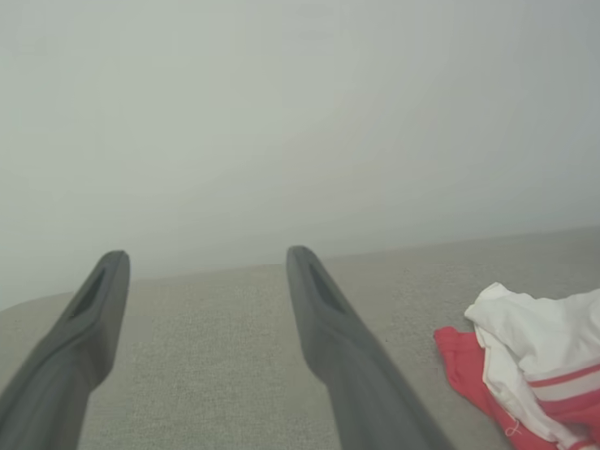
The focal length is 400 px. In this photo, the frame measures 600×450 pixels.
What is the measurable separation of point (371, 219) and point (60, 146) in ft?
1.633

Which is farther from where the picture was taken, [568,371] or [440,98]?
[440,98]

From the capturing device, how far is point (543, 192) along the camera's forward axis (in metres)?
0.682

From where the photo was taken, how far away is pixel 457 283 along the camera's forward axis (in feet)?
1.373

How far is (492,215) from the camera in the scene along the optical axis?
0.686 metres

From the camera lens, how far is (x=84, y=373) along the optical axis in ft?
0.242

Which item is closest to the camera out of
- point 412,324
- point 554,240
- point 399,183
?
point 412,324

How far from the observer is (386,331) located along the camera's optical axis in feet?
1.165

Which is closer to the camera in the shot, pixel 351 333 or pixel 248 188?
pixel 351 333

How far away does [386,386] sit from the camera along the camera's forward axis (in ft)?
0.223

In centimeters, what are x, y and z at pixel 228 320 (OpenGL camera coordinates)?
(-7.0, -9.4, -38.4)

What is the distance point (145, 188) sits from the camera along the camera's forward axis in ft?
1.955

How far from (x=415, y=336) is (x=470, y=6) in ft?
1.490

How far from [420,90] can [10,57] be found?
582 mm

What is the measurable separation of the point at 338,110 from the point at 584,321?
0.415m

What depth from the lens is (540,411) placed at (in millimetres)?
260

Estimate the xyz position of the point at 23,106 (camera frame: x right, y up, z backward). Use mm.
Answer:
(-404, 176, -522)

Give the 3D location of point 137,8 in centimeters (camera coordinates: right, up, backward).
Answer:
(-21.4, 29.1, -50.1)

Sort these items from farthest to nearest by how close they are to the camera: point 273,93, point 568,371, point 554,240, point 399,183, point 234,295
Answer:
point 399,183 > point 273,93 > point 554,240 > point 234,295 > point 568,371

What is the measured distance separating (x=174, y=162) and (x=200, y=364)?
0.353 metres

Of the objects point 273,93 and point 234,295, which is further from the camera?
point 273,93

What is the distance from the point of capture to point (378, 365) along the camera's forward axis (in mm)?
72

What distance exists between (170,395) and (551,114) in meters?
0.642
